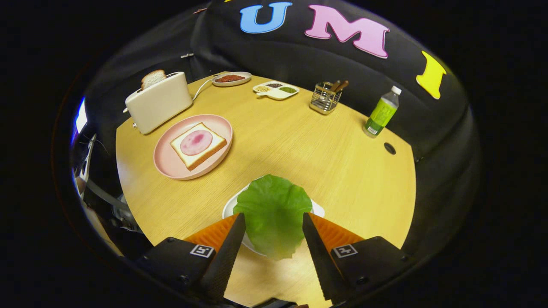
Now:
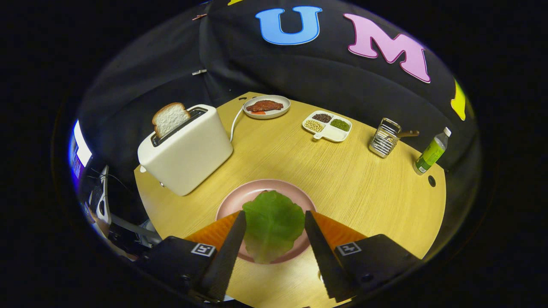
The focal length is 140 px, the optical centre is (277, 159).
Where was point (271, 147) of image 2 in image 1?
[221, 103]
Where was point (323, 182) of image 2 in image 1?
[252, 123]
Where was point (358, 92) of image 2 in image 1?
[312, 66]
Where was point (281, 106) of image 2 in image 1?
[242, 78]
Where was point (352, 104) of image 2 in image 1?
[306, 78]
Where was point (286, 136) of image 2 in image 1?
[237, 96]
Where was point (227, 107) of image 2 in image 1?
[201, 81]
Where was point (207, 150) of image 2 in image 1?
[172, 99]
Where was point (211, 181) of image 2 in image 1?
[170, 125]
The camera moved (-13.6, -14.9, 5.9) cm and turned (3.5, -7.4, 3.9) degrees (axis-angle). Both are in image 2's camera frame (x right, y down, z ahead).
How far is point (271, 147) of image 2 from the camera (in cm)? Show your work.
Same point in image 1: (221, 103)
Lens distortion: too large to triangulate
Depth ≈ 40.8 cm
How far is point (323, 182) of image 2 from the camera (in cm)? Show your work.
Same point in image 1: (252, 123)
Lens distortion: too large to triangulate
Depth ≈ 31.8 cm
